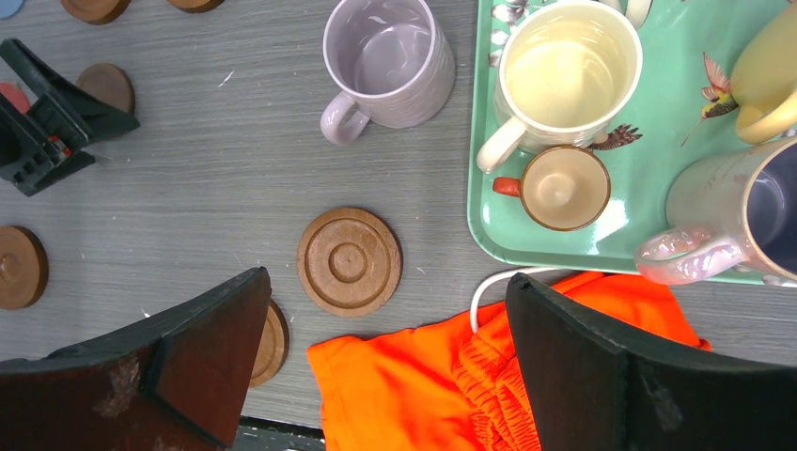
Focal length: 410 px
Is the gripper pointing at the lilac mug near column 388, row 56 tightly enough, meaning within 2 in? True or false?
false

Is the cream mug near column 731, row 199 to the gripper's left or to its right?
Right for the cream mug near column 731, row 199.

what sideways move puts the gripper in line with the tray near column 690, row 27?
9.7 in right, approximately.

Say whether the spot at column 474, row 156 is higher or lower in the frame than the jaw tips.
In the frame, the spot at column 474, row 156 appears higher than the jaw tips.

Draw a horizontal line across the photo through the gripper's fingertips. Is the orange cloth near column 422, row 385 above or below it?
The orange cloth near column 422, row 385 appears below the gripper's fingertips in the photo.

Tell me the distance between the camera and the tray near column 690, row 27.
It's about 12.9 in away.

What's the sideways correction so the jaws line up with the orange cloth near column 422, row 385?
1.2 in right.

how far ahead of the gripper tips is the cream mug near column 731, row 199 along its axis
3.2 in from the fingertips.

